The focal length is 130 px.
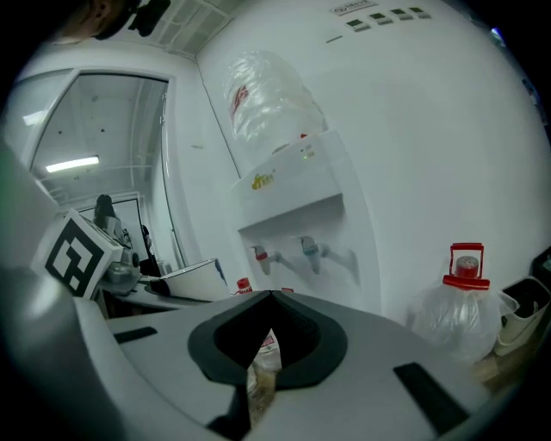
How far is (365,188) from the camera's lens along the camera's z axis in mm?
331

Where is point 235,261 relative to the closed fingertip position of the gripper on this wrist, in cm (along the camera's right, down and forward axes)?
(-23.7, 18.7, 65.8)

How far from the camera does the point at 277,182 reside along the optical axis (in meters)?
0.213

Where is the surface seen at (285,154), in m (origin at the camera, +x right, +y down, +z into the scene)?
(0.017, -0.110, 0.196)

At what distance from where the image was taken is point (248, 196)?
0.256 metres

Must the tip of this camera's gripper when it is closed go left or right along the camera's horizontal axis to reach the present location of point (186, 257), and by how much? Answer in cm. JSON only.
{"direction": "left", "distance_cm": 44.7}

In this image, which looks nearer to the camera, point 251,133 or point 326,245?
point 326,245

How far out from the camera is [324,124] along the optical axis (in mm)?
281

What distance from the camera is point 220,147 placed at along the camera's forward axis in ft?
2.176

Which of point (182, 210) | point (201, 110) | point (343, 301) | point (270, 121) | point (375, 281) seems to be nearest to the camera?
point (375, 281)

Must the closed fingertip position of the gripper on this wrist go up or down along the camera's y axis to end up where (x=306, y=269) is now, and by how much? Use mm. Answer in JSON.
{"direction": "down", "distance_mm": 41}

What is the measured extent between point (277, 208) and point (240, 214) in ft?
0.325

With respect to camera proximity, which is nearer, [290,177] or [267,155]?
[290,177]

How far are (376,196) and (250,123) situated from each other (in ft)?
1.310

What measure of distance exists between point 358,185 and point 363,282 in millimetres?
159

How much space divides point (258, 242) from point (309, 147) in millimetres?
217

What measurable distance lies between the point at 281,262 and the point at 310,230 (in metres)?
0.103

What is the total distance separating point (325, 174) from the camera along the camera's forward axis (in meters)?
0.169

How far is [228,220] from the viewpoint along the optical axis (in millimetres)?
725

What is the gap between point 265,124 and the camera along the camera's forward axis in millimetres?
258

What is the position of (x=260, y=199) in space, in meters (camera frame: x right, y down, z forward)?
(-0.027, -0.043, 0.239)

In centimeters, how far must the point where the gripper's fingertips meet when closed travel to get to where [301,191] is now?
14.0

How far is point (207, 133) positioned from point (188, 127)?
17.3 centimetres

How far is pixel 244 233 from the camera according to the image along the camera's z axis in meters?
0.297

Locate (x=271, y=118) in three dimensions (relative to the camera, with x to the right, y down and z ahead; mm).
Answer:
(-8, -235, 248)

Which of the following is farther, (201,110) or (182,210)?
(201,110)

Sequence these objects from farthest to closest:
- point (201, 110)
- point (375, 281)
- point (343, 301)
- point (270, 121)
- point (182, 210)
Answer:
point (201, 110), point (182, 210), point (270, 121), point (343, 301), point (375, 281)
